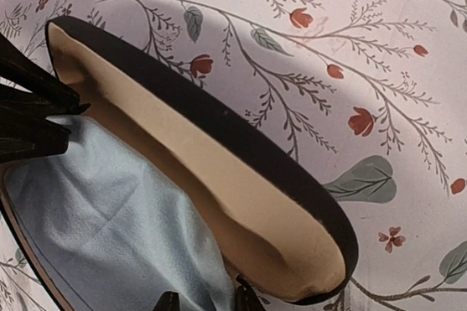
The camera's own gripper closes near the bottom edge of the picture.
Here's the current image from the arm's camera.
Question: Where does the light blue cloth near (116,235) sit, left or right, with respect to the gripper?
Answer: Left.

Question: Forward gap along the gripper's axis between gripper tips and the light blue cloth?
Answer: Around 2.2cm.

